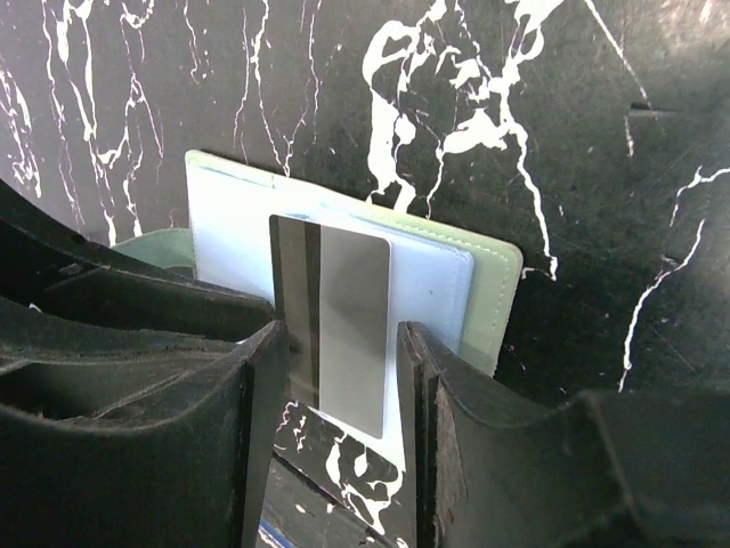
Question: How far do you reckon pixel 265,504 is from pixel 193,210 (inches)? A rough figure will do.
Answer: 7 in

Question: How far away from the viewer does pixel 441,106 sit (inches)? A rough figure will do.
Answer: 5 in

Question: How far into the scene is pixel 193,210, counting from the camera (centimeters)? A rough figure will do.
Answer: 21 cm

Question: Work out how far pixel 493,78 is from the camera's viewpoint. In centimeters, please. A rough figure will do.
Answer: 12 cm

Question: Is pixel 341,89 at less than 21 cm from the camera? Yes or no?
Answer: yes

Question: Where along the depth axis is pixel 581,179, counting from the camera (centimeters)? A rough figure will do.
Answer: 12 cm

